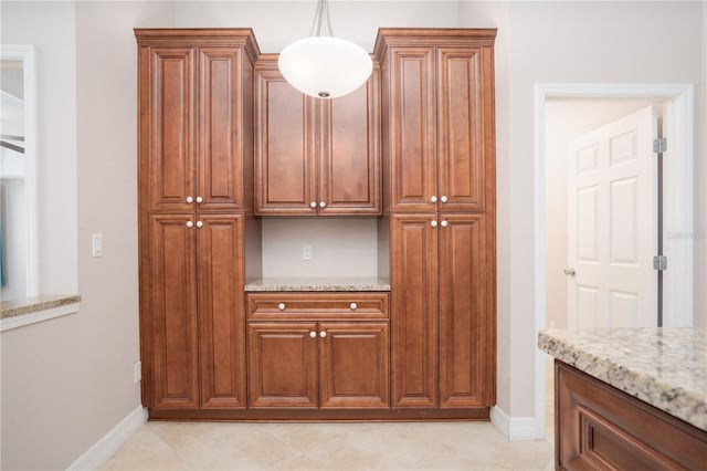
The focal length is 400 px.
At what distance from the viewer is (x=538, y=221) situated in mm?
2355

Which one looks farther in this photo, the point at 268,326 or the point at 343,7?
the point at 343,7

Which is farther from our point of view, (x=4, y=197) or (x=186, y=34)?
(x=186, y=34)

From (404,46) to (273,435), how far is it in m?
2.52

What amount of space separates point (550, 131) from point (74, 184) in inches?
167

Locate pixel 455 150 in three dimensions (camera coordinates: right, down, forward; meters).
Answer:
(0.64, -0.53, 2.49)

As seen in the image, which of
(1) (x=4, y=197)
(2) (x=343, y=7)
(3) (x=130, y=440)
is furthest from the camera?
(2) (x=343, y=7)

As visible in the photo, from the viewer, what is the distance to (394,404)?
8.20 feet

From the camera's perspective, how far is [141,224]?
2.52 meters

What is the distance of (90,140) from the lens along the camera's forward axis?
6.84 ft

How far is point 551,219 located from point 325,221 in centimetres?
265

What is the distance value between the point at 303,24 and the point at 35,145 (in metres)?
2.03

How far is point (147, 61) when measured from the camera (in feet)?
8.23

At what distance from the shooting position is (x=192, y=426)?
252cm

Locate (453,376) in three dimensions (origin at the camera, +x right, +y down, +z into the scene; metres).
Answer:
(0.62, 0.88, 2.49)

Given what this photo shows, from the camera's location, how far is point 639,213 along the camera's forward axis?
2.60 metres

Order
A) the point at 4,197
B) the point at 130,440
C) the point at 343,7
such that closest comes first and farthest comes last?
1. the point at 4,197
2. the point at 130,440
3. the point at 343,7

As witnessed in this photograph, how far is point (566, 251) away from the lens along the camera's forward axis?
421 centimetres

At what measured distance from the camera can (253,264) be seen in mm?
2822

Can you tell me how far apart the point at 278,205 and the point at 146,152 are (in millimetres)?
884

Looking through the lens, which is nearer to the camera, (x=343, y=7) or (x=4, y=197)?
(x=4, y=197)

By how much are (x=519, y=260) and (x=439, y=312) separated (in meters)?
0.57

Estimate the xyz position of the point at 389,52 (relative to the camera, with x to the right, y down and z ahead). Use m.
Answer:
(0.23, -1.15, 2.52)
